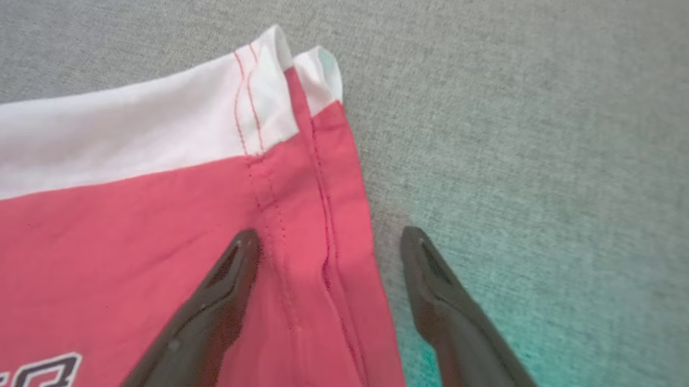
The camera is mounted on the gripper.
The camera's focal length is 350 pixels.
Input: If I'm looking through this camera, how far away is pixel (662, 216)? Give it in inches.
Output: 3.9 in
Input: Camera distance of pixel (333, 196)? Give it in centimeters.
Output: 10.0 cm
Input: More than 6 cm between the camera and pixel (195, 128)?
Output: yep
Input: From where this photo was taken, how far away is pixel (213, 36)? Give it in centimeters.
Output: 12.5 cm
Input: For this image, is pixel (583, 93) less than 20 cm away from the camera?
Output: yep
